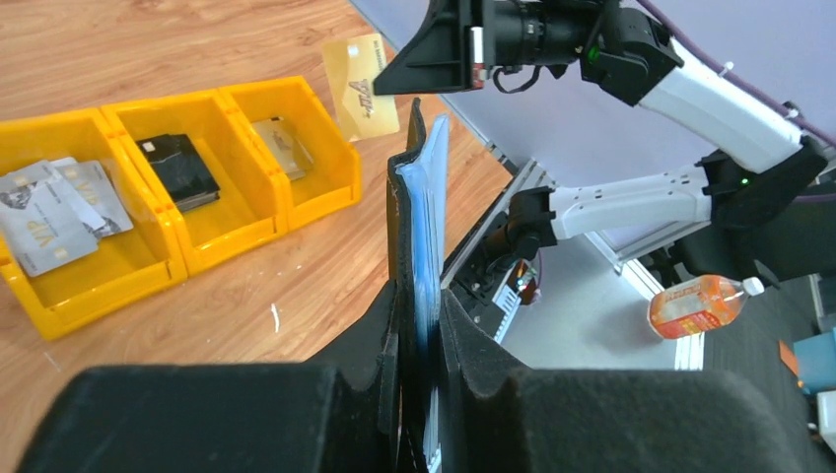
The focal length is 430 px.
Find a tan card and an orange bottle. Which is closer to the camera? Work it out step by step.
Tan card: pixel (355, 54), depth ≈ 36.4 cm
Orange bottle: pixel (698, 305), depth ≈ 80.7 cm
Comparison: 36.4 < 80.7
Closer: tan card
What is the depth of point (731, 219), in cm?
51.1
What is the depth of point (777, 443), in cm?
3.2
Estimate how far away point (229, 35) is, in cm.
63.1
